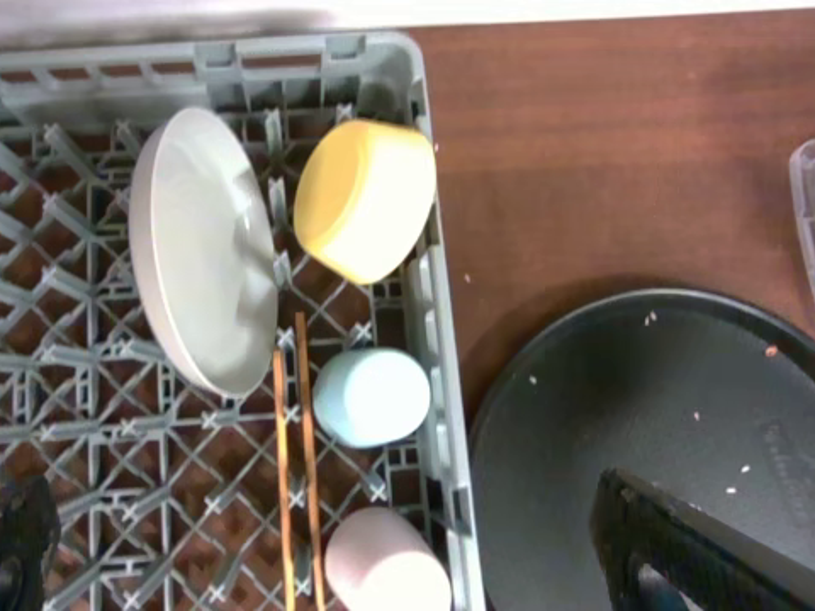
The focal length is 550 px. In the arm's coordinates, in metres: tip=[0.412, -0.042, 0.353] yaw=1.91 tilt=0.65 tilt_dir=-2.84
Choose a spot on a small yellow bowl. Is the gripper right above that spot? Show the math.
Small yellow bowl: at (367, 185)
Where the gripper would land: (315, 435)
Offset right in the image ≈ 0.031 m
Offset up in the image ≈ 0.158 m
Image right, in the arm's axes = (cos(yaw), sin(yaw)) = (cos(1.91), sin(1.91)) = (-0.333, 0.943)
Image up, in the arm's axes = (-sin(yaw), cos(yaw)) = (-0.943, -0.333)
Move = offset right * image right + offset up * image up = 0.031 * (-0.333, 0.943) + 0.158 * (-0.943, -0.333) = (-0.159, -0.023) m
New position = tip + move = (0.412, -0.042) + (-0.159, -0.023) = (0.253, -0.065) m
Length of the move = sqrt((-0.159)^2 + (-0.023)^2) = 0.161 m
Lined up (within 0.02 m)? 0.161 >= 0.02, so no
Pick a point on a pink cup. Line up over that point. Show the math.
Pink cup: at (386, 571)
Where the gripper would land: (315, 435)
Offset right in the image ≈ 0.044 m
Offset up in the image ≈ -0.078 m
Image right, in the arm's axes = (cos(yaw), sin(yaw)) = (cos(1.91), sin(1.91)) = (-0.333, 0.943)
Image up, in the arm's axes = (-sin(yaw), cos(yaw)) = (-0.943, -0.333)
Move = offset right * image right + offset up * image up = 0.044 * (-0.333, 0.943) + (-0.078) * (-0.943, -0.333) = (0.059, 0.067) m
New position = tip + move = (0.412, -0.042) + (0.059, 0.067) = (0.471, 0.025) m
Length of the move = sqrt(0.059^2 + 0.067^2) = 0.089 m
Lined up already (within 0.02 m)? 0.089 >= 0.02, so no
